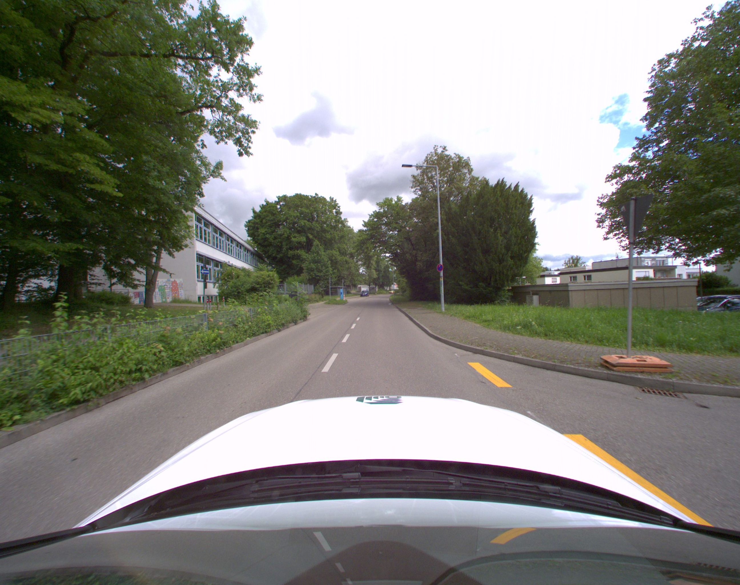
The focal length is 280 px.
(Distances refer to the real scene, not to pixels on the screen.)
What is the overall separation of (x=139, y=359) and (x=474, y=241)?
1655cm

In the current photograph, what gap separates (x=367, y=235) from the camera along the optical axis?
28074 mm

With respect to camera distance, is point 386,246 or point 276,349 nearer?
point 276,349

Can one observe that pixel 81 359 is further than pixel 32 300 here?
No

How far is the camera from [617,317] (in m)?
8.24

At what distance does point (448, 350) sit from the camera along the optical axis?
723 centimetres

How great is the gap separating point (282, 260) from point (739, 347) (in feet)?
178

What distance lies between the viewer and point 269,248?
51.1 m

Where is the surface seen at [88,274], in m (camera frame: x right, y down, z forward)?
(-12.58, -0.70, 12.15)

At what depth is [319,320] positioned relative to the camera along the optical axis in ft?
49.1

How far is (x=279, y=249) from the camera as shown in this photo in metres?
51.1

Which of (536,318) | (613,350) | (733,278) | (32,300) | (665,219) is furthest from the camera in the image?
(733,278)

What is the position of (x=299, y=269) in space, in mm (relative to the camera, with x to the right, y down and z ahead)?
(-14589, -4149, 53540)

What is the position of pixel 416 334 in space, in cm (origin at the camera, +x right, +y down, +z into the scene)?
(143, 151, 962)

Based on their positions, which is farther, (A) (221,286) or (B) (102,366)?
(A) (221,286)

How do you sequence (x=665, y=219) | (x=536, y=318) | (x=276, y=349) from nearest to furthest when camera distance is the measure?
(x=276, y=349)
(x=536, y=318)
(x=665, y=219)

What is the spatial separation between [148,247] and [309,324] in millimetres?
7979

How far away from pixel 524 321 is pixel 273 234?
160 feet

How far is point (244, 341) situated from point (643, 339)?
33.8 ft

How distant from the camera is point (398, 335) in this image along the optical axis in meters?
9.60

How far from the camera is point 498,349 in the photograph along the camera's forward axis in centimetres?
648

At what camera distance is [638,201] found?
465 centimetres

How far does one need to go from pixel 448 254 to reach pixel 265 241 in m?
42.2
